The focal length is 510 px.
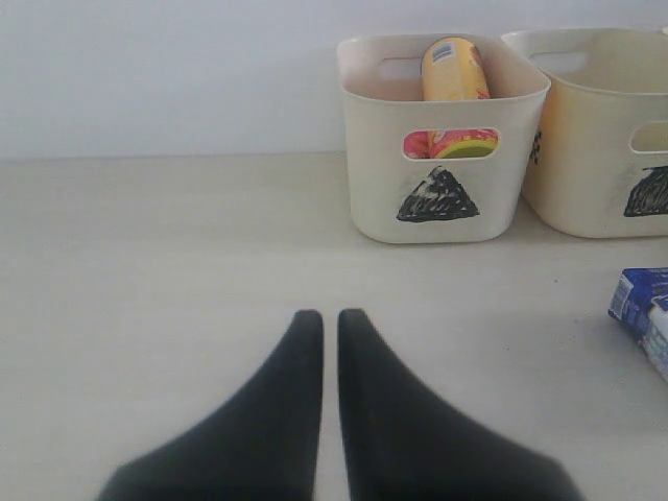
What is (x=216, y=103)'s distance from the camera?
0.658 meters

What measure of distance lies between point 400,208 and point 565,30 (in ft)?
1.049

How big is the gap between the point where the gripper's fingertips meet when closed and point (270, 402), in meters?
0.046

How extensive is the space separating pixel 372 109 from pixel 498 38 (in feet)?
0.827

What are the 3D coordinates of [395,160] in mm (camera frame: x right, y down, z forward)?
(53, -57, 435)

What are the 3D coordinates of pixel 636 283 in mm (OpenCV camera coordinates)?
(217, 40, 371)

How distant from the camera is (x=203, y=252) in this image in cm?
50.2

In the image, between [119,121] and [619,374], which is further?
[119,121]

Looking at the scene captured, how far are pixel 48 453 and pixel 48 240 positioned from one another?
0.267 metres

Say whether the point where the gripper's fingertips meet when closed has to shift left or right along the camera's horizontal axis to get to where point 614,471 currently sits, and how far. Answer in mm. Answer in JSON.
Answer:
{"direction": "right", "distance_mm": 161}

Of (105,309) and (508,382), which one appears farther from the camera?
(105,309)

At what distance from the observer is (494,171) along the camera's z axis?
1.450 feet

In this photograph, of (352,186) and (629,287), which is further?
(352,186)

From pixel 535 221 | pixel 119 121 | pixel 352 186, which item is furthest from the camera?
pixel 119 121

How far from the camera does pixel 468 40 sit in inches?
23.32

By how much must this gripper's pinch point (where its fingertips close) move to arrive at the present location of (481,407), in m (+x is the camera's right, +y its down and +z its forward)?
(0.096, 0.086, 0.219)

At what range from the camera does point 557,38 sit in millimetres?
597

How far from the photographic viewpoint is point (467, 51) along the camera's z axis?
21.97 inches

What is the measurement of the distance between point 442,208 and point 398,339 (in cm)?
13.5

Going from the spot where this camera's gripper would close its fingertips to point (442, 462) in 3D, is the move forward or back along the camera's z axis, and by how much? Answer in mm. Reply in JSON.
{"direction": "back", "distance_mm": 64}

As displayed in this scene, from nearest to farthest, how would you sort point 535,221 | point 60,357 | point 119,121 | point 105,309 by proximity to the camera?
point 60,357 → point 105,309 → point 535,221 → point 119,121

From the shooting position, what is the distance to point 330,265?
476mm

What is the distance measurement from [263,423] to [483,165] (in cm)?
40.0

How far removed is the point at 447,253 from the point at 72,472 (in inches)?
13.38

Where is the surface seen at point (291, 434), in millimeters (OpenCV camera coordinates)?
(-5, 26, 65)

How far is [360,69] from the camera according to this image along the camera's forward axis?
2.029 ft

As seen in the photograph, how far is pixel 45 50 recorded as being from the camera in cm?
61.4
